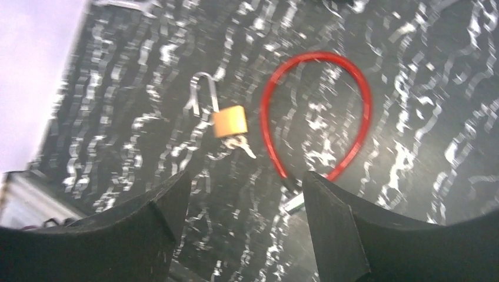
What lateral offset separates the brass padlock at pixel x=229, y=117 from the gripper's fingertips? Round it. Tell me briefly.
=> For the brass padlock at pixel x=229, y=117: 0.02 m to the left.
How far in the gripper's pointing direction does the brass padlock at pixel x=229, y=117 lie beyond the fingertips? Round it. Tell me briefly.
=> Looks like 0.23 m.
